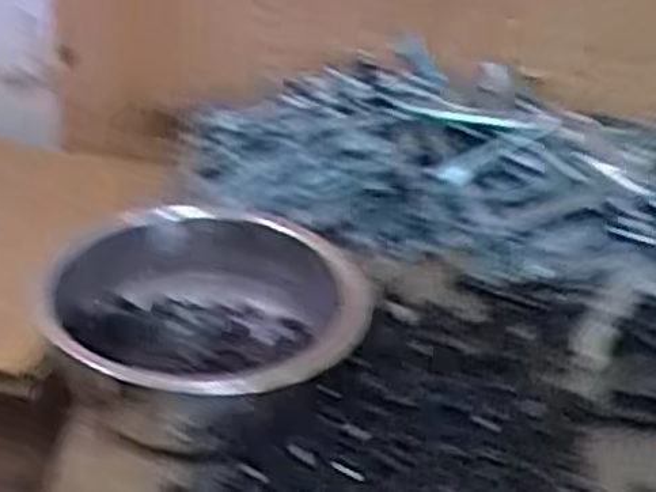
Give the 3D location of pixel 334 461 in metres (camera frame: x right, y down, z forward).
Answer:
(0.003, 0.109, 0.454)

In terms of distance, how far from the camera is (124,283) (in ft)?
1.836

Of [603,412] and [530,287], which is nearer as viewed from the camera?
[603,412]

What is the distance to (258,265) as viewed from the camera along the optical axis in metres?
0.555

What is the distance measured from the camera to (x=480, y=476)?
454 mm

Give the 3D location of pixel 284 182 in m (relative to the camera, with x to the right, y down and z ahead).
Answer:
(-0.033, -0.049, 0.692)

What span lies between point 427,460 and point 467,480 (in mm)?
23

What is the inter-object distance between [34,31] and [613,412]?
1.964 feet

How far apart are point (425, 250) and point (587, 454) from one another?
0.230 metres

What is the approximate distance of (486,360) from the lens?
52.2cm

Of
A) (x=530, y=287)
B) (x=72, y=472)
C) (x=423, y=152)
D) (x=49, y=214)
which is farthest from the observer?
(x=49, y=214)

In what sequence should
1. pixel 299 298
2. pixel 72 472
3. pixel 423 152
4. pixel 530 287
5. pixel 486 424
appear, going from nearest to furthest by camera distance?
pixel 72 472 → pixel 486 424 → pixel 299 298 → pixel 530 287 → pixel 423 152

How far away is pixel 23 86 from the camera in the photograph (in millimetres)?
850

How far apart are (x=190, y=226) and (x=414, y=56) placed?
0.299 meters

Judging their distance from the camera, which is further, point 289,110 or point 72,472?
point 289,110

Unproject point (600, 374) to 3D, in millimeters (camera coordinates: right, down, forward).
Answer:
(167, 79, 553)

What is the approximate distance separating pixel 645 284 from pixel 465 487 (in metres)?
0.260

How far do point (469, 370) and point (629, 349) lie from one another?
0.123 meters

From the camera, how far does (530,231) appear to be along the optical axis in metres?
0.694

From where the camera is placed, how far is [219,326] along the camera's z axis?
561 millimetres

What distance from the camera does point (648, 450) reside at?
0.510 m

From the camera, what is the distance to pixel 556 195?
71.9cm

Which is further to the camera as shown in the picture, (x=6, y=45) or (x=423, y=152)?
(x=6, y=45)
